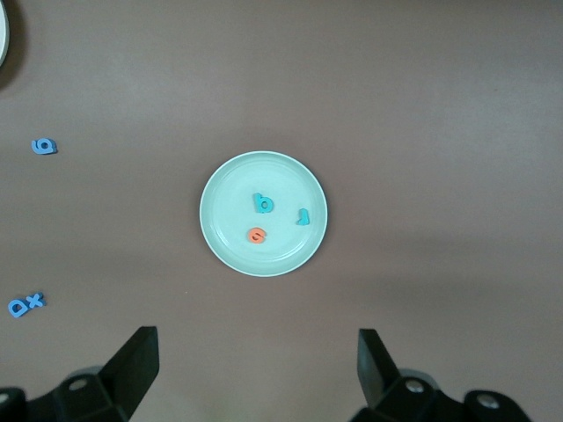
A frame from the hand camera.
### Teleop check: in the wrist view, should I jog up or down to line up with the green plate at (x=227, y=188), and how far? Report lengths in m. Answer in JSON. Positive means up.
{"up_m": 0.053}

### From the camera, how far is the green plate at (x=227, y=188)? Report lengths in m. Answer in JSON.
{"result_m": 0.538}

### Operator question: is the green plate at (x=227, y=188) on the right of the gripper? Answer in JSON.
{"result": false}

